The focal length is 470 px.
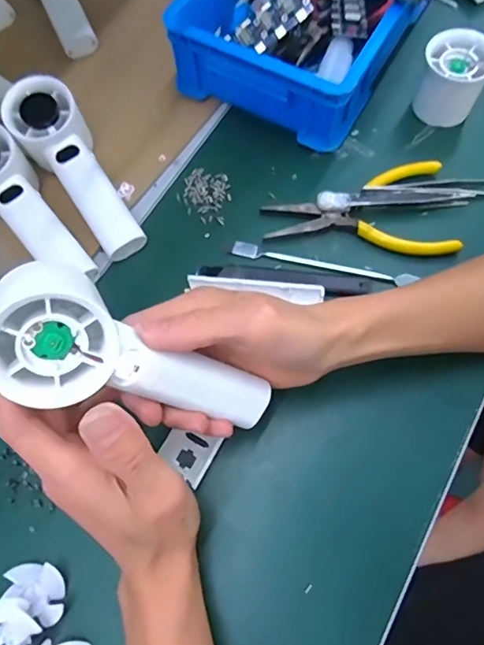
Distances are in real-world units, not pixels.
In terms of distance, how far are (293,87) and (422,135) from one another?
131 millimetres

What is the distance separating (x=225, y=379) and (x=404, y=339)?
4.44 inches

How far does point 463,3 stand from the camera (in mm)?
463

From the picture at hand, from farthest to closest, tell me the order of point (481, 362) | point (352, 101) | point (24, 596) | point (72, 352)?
point (352, 101) > point (481, 362) > point (24, 596) > point (72, 352)

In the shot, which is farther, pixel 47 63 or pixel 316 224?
pixel 47 63

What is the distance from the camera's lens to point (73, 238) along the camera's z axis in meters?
0.370

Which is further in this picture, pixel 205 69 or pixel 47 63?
pixel 47 63

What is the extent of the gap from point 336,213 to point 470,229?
11.5 cm

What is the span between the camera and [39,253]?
0.367m

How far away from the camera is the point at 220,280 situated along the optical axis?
359mm

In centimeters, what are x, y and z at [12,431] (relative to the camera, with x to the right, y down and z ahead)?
(-11.3, 5.4, 23.0)

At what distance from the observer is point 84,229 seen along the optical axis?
0.377 meters

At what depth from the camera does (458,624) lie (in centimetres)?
44.4

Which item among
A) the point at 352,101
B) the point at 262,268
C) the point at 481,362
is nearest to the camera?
the point at 481,362

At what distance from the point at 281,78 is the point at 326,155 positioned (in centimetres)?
7.9

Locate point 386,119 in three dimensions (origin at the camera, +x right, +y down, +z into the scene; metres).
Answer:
(0.128, -0.180, 0.413)

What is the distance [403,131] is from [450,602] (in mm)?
453

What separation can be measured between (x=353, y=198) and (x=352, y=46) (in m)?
0.133

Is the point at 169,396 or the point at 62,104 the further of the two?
the point at 62,104

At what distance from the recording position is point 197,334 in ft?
0.778

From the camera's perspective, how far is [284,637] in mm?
285

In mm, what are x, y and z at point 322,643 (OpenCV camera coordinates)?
(48, 194, 283)

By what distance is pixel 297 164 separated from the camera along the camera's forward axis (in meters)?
0.410
